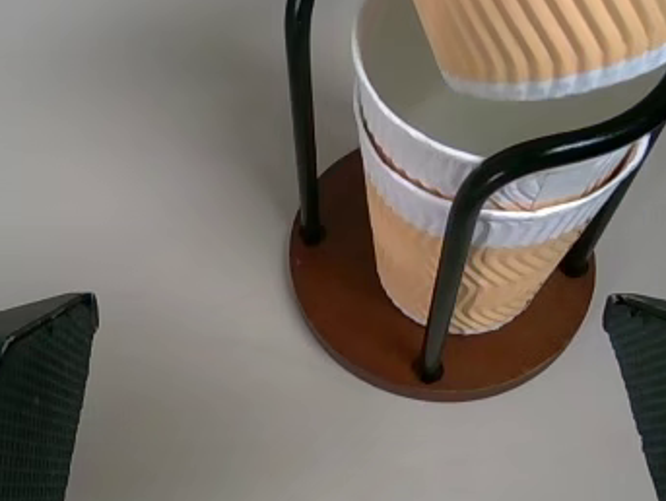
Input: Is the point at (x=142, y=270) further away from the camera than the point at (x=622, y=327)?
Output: yes
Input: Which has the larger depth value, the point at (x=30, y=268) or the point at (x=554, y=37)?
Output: the point at (x=30, y=268)
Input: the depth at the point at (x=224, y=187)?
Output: 297 millimeters
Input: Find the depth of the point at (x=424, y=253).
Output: 210 millimeters
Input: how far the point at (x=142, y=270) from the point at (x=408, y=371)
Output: 104 millimeters
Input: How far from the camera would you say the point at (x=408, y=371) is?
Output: 254 millimeters
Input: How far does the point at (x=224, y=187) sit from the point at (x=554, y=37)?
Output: 183 millimeters
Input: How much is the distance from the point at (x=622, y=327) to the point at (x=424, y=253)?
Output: 104 millimeters
